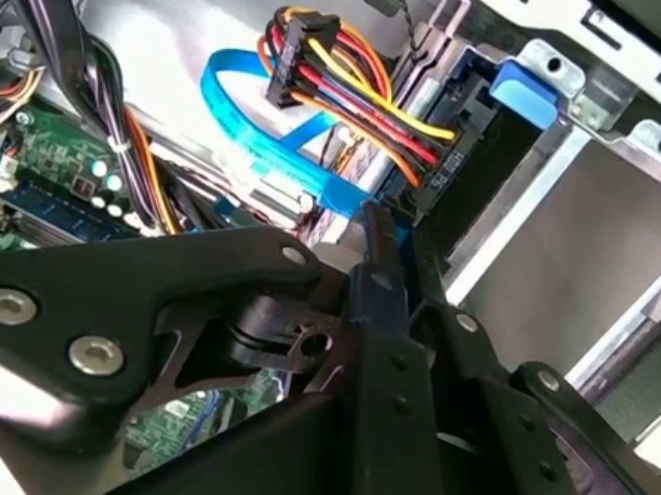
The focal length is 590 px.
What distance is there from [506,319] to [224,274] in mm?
197

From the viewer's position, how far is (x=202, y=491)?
6.7cm

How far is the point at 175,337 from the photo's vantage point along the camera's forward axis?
0.10m

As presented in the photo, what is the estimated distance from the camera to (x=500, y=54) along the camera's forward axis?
144 mm

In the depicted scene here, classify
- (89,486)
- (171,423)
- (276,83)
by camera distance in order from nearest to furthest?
(89,486) < (276,83) < (171,423)

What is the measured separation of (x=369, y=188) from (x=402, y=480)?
107mm

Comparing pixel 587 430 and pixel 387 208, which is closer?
pixel 587 430

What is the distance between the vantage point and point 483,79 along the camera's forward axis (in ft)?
0.49

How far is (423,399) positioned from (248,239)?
0.04m

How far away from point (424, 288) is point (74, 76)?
157 millimetres

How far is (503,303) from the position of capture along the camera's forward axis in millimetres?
278

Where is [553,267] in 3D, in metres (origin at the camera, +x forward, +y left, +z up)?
(0.249, -0.096, -0.009)

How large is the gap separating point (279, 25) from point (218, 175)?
110 mm

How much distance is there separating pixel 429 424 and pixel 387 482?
0.052 ft

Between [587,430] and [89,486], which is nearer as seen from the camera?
[89,486]

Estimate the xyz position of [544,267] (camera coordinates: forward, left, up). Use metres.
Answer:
(0.257, -0.095, -0.009)

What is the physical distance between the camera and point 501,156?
15.6 cm

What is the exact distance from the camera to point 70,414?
6.6 centimetres

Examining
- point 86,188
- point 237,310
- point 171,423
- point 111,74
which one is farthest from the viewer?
point 171,423

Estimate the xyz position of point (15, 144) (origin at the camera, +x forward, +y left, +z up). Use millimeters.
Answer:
(293, 154, 50)

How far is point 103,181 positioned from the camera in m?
0.31

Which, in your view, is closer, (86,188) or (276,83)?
(276,83)

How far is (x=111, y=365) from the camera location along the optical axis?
0.07m
